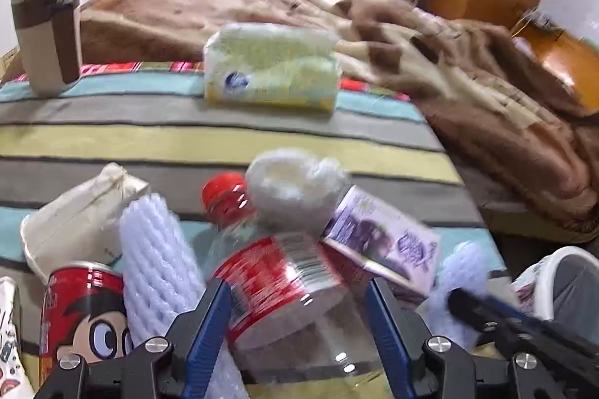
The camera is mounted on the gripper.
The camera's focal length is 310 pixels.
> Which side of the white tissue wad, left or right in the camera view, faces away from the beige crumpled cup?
Right
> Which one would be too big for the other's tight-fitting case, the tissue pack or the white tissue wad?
The tissue pack
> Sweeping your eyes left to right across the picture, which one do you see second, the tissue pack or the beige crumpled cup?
The tissue pack
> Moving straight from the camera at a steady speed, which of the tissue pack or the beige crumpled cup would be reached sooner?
The beige crumpled cup
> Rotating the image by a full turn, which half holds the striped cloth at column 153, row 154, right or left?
Left
